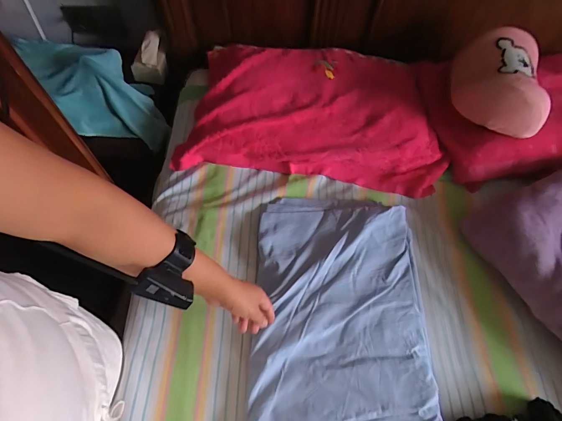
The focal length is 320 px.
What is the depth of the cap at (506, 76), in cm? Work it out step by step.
Endpoints: (505, 26), (505, 135)
Actual size ≈ 26.0 cm
Size in pixels = 135 − 26 = 109 px
Depth = focal length × actual size ÷ size in pixels = 320 × 26.0 ÷ 109 = 76.3 cm
